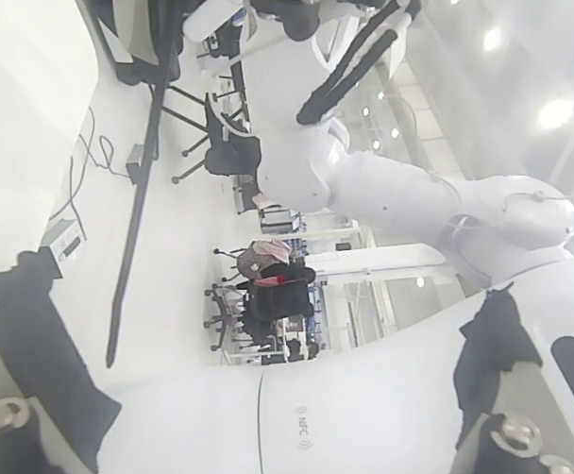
(1) How far away from the viewer does the spot at (71, 212) sit? No need to be exact. Write numbers in words.
Solution: six feet
(2) How far into the scene is the spot at (102, 168), counting from the camera? No need to be exact. Write numbers in words.
Solution: seven feet
(3) For this image, determine the depth of the spot at (133, 461). No need to be exact. Write numbers in words.
Solution: one foot
(4) Looking at this photo, is the spot at (543, 44) or the spot at (227, 435) farther from where the picture was taken?
Solution: the spot at (543, 44)
(5) Tell which is farther away: the spot at (63, 199) or the spot at (100, 231).
Solution: the spot at (100, 231)
(6) For the log: distance between the spot at (543, 44) and the spot at (71, 212)? No need to be exact. Write numbers in words.
Solution: sixteen feet
